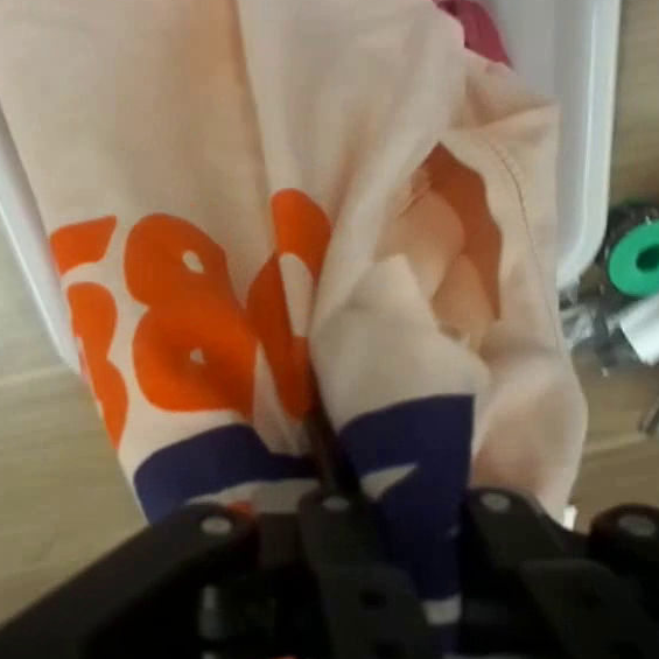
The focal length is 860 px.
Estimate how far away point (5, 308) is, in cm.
52.4
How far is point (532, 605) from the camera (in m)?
0.099
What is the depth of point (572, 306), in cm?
53.5
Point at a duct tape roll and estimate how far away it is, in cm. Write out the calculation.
Pixel: (652, 243)
Endpoints: (639, 296), (658, 211)
Size in the image = √((658 - 639)² + (296 - 211)²) = 87 px
Real size ≈ 5.2 cm
Distance = focal length · real size / size in the image = 860 · 5.2 / 87 = 51.4 cm
